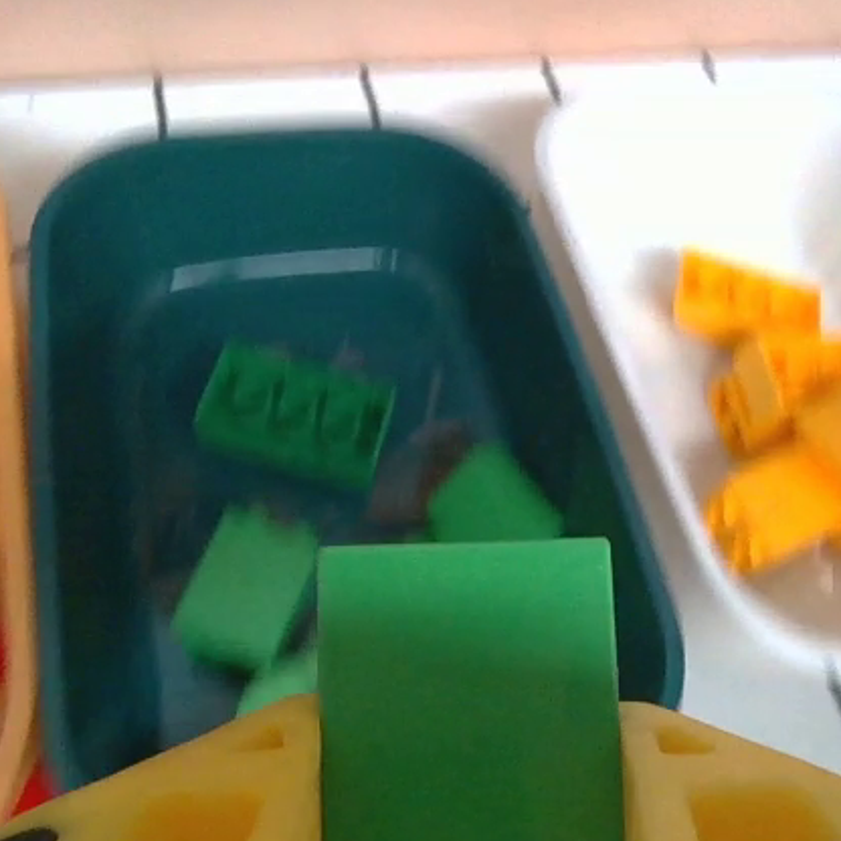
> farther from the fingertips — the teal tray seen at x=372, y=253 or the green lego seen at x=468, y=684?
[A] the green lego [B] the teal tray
[B]
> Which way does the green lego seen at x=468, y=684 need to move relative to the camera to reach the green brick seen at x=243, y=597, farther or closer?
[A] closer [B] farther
[B]
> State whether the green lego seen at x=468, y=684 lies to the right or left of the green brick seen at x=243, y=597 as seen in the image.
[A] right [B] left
[A]
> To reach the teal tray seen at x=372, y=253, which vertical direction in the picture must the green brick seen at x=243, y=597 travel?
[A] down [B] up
[B]
